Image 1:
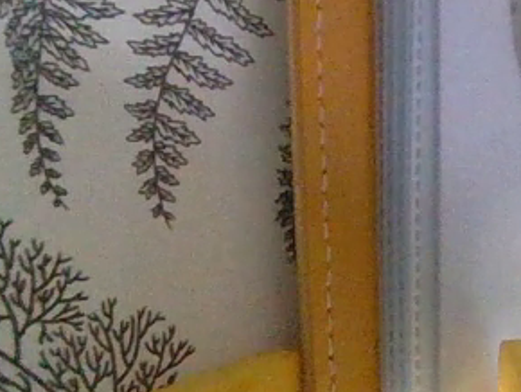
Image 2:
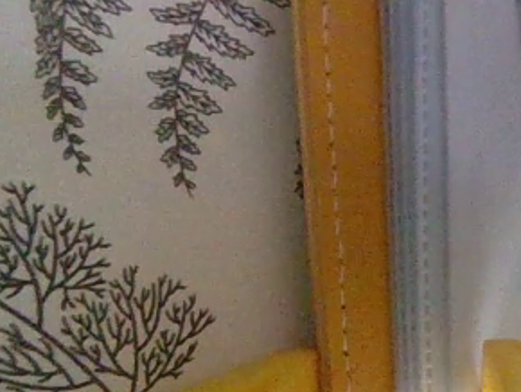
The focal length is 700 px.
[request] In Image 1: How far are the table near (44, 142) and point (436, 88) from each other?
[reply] around 0.048 meters
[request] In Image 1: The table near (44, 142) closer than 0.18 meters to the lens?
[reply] yes
